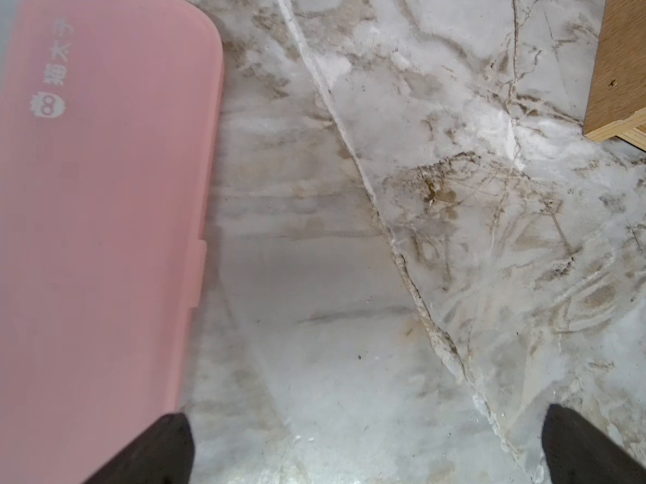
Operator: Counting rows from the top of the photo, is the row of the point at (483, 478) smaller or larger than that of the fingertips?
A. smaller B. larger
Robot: B
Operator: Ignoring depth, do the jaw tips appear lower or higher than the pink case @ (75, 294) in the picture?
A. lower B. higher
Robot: A
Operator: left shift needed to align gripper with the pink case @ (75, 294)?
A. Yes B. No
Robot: A
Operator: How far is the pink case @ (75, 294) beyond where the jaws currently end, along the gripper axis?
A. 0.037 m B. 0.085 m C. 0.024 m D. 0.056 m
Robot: D
